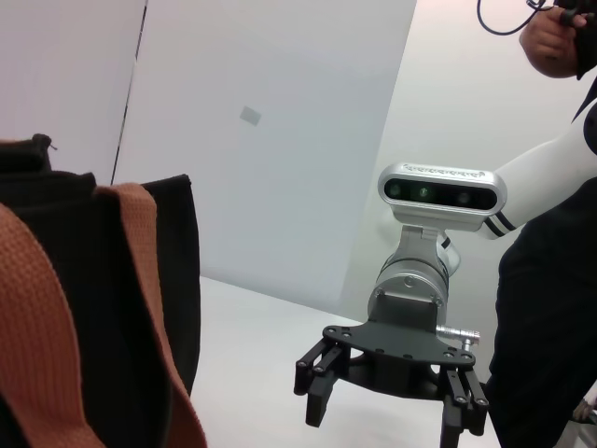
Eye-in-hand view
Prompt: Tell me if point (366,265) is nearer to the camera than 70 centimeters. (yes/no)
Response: no

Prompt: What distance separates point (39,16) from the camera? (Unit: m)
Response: 0.688

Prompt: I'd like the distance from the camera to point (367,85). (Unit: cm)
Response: 84.7

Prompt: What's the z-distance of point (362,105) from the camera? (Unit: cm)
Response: 85.2

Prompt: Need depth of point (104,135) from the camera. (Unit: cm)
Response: 88.9

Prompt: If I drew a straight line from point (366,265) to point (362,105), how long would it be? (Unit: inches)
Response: 33.5

